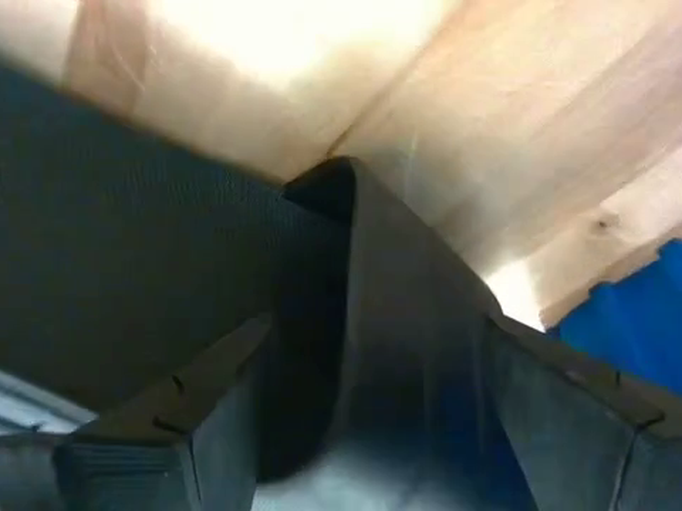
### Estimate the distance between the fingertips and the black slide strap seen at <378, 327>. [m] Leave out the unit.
0.013

